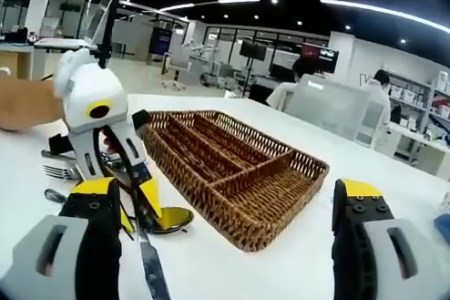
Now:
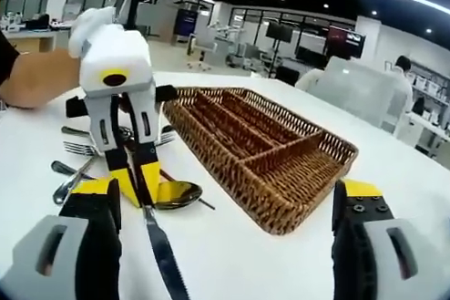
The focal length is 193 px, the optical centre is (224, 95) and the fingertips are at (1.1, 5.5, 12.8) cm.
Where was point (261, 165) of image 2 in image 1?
[232, 187]
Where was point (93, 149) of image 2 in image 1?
[71, 173]
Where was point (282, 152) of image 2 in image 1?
[253, 174]
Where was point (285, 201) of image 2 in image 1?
[253, 220]
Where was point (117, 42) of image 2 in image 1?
[97, 79]
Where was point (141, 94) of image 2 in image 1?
[120, 124]
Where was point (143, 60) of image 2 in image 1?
[120, 93]
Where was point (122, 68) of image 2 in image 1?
[105, 100]
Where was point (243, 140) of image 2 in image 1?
[214, 163]
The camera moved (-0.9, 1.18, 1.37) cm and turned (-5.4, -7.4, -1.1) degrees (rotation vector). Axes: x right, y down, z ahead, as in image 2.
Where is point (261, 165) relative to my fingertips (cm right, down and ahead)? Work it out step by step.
Same point in image 1: (232, 187)
Lens distortion: small
With the camera's turn undone = (232, 187) rotated by (5.4, 7.4, 1.1) degrees = (255, 167)
Parallax in x = 255 - 261 = -6 px, too small to triangulate
Depth ~ 25.4 cm
Right of the camera ~ 5.2 cm
Down from the camera ~ 9.7 cm
Offset = (right, down, depth) - fingertips = (5.2, 9.7, 25.4) - (1.1, 5.5, 12.8) = (4.1, 4.2, 12.6) cm
Would closing now pinch that exact spot? no
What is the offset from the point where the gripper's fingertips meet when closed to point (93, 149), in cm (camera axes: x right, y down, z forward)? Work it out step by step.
Same point in image 1: (71, 173)
Lens distortion: too large to triangulate
Depth ~ 22.1 cm
Right of the camera ~ -18.6 cm
Down from the camera ~ 7.6 cm
Offset = (right, down, depth) - fingertips = (-18.6, 7.6, 22.1) - (1.1, 5.5, 12.8) = (-19.7, 2.1, 9.3) cm
Would closing now pinch that exact spot? no
